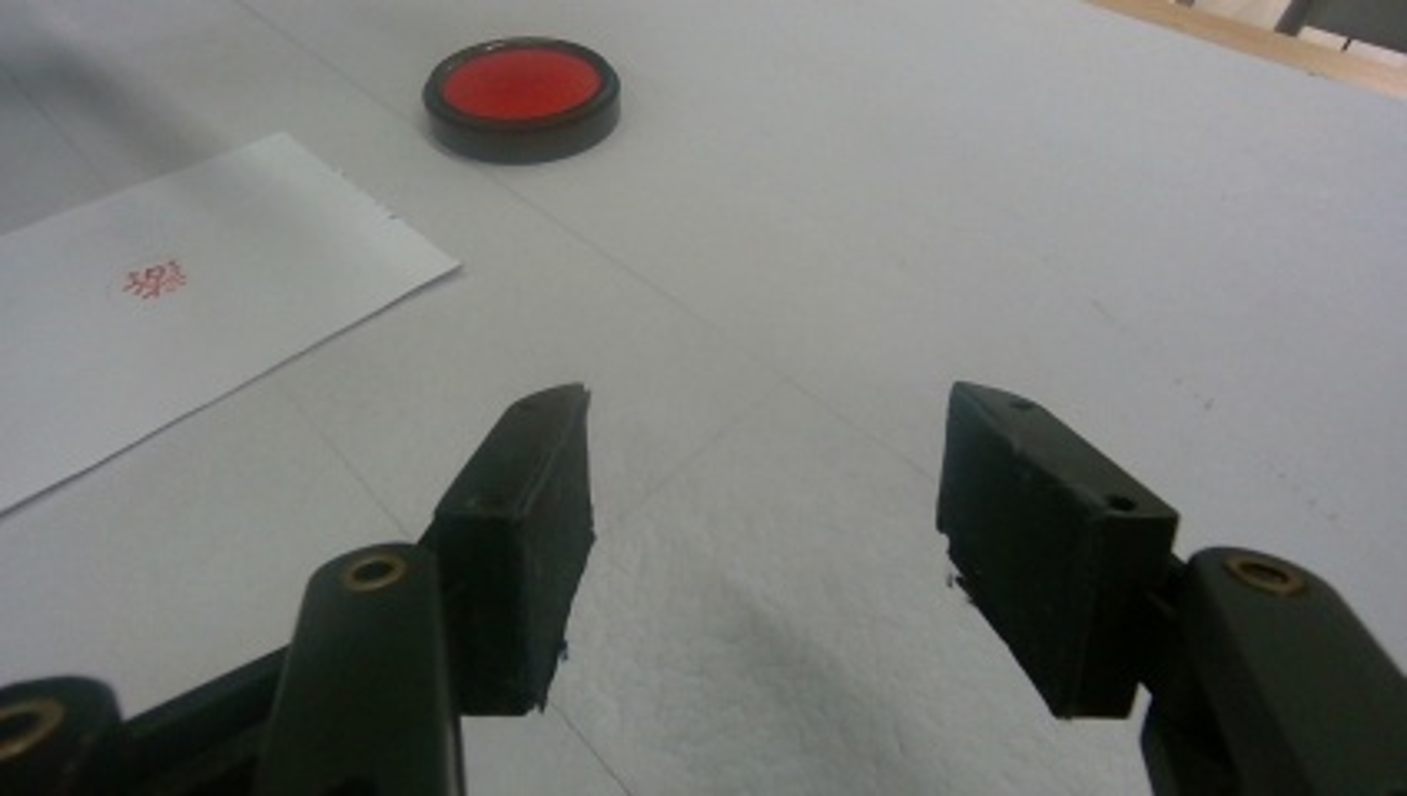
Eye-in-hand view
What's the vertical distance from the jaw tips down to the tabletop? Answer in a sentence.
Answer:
The drop is 4.5 centimetres.
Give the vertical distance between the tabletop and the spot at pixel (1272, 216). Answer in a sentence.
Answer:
Its height is 0.0 centimetres.
